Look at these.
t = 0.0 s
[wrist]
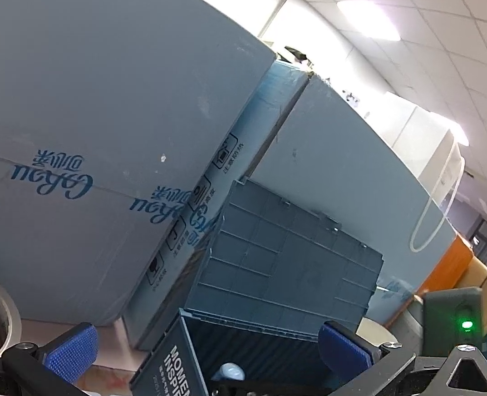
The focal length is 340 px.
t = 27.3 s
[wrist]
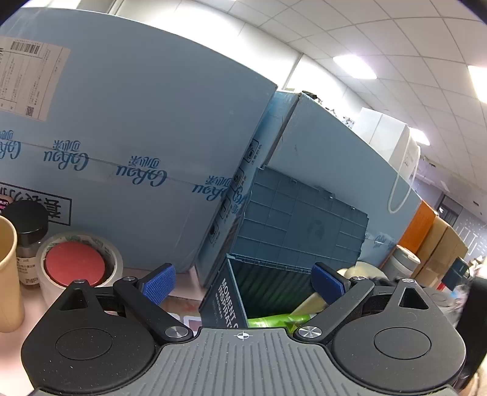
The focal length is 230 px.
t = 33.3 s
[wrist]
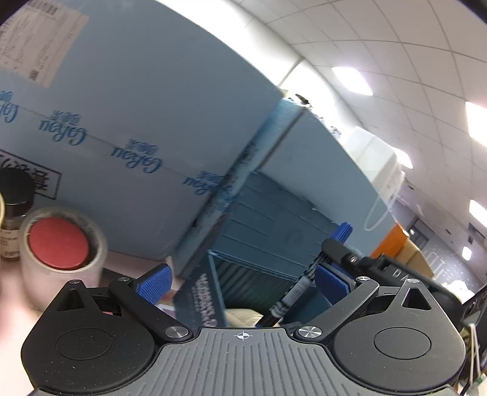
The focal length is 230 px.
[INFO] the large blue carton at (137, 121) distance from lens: 18.6 centimetres.
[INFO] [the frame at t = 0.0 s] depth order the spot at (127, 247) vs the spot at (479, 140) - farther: The spot at (479, 140).
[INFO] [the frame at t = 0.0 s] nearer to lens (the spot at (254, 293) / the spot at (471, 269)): The spot at (254, 293).
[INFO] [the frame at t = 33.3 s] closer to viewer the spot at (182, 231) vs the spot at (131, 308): The spot at (131, 308).
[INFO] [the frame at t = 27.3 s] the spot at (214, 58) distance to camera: 18.2 centimetres.
